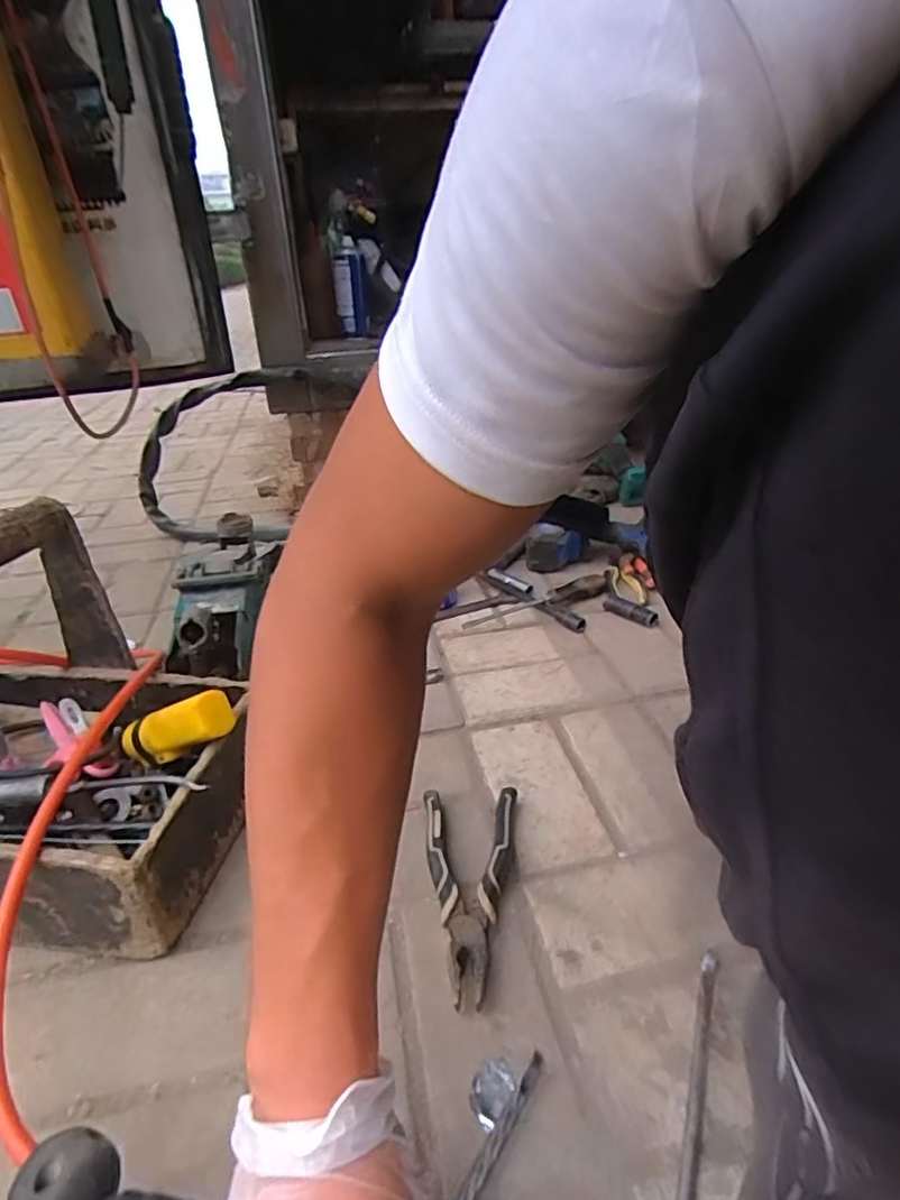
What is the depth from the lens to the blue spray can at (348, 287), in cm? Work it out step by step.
Opposite edges: (346, 236), (355, 337)
Real span parallel to the image plane ≈ 19.5 cm
Span in the image = √((355 − 346)² + (337 − 236)²) = 101 px
Focal length ≈ 650 px
Depth = focal length × real span ÷ span in the image = 650 × 19.5 ÷ 101 = 125.5 cm
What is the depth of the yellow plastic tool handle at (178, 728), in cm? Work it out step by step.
Opposite edges: (125, 755), (230, 703)
Real span parallel to the image plane ≈ 10.3 cm
Span in the image = √((230 − 125)² + (755 − 703)²) = 117 px
Depth = focal length × real span ÷ span in the image = 650 × 10.3 ÷ 117 = 57.2 cm
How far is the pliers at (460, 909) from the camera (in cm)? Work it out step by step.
Opposite edges: (512, 787), (457, 1011)
Real span parallel to the image plane ≈ 18.3 cm
Span in the image = √((512 − 457)² + (1011 − 787)²) = 231 px
Depth = focal length × real span ÷ span in the image = 650 × 18.3 ÷ 231 = 51.5 cm
